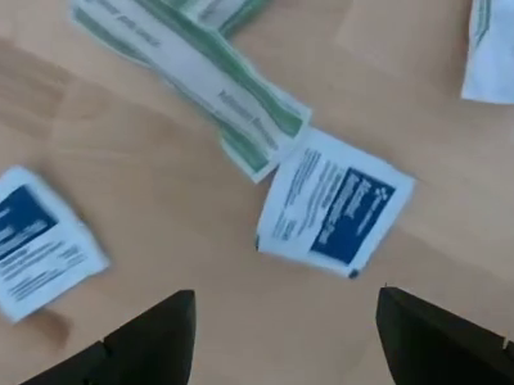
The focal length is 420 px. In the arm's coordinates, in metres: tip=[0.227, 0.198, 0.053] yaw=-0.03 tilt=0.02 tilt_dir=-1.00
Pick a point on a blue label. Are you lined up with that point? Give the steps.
Blue label: at (332, 213)
Going straight down, the gripper lands at: (276, 235)
Offset right in the picture ≈ 0.021 m
Offset up in the picture ≈ 0.007 m
Picture right, in the arm's axes = (cos(yaw), sin(yaw)) = (cos(-0.03), sin(-0.03)) = (1.000, -0.030)
Picture up, in the arm's axes = (-sin(yaw), cos(yaw)) = (0.030, 1.000)
Move = offset right * picture right + offset up * picture up = 0.021 * (1.000, -0.030) + 0.007 * (0.030, 1.000) = (0.021, 0.006) m
New position = tip + move = (0.227, 0.198) + (0.021, 0.006) = (0.248, 0.204) m
Length of the move = sqrt(0.021^2 + 0.006^2) = 0.022 m
Lined up (within 0.02 m)? 0.022 >= 0.02, so no
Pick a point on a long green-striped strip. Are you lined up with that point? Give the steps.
Long green-striped strip: at (219, 90)
Going straight down, the gripper lands at: (276, 235)
Offset right in the picture ≈ -0.021 m
Offset up in the picture ≈ 0.050 m
Picture right, in the arm's axes = (cos(yaw), sin(yaw)) = (cos(-0.03), sin(-0.03)) = (1.000, -0.030)
Picture up, in the arm's axes = (-sin(yaw), cos(yaw)) = (0.030, 1.000)
Move = offset right * picture right + offset up * picture up = -0.021 * (1.000, -0.030) + 0.050 * (0.030, 1.000) = (-0.019, 0.051) m
New position = tip + move = (0.227, 0.198) + (-0.019, 0.051) = (0.208, 0.249) m
Length of the move = sqrt((-0.019)^2 + 0.051^2) = 0.054 m
Lined up (within 0.02 m)? 0.054 >= 0.02, so no
